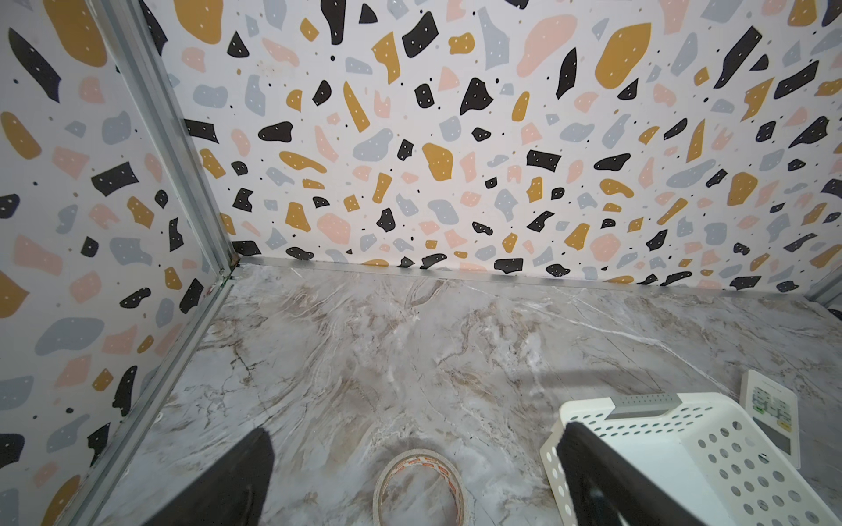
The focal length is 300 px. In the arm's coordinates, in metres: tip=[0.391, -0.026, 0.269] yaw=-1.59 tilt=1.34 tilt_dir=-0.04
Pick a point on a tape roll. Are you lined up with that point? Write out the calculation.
Tape roll: at (428, 459)
Going straight down, the gripper lands: below the image
Gap right in the image ≈ 0.035 m
Gap up in the image ≈ 0.083 m
Image right, in the arm's axes = (cos(yaw), sin(yaw)) = (cos(-1.59), sin(-1.59)) = (-0.019, -1.000)
Image up, in the arm's axes = (-sin(yaw), cos(yaw)) = (1.000, -0.019)
Move = gap right × image right + gap up × image up = 0.035 × (-0.019, -1.000) + 0.083 × (1.000, -0.019) = (0.082, -0.037) m
Target = tip + move = (0.391, -0.026) + (0.082, -0.037) = (0.473, -0.063) m
Distance to move = √(0.082² + (-0.037)²) = 0.090 m
Lined up (within 0.02 m)? 0.090 ≥ 0.02, so no
